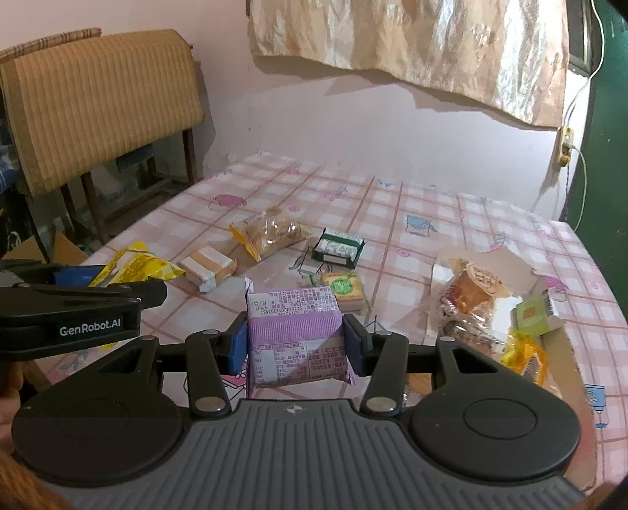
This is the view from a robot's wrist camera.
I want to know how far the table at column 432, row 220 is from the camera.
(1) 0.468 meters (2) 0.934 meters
(1) 0.468 meters
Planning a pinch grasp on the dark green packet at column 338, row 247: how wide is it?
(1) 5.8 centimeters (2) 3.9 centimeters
(1) 5.8 centimeters
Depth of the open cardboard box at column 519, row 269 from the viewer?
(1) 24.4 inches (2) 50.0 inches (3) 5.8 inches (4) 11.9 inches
(4) 11.9 inches
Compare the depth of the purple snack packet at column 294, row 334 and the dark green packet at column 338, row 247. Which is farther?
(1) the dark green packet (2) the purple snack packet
(1) the dark green packet
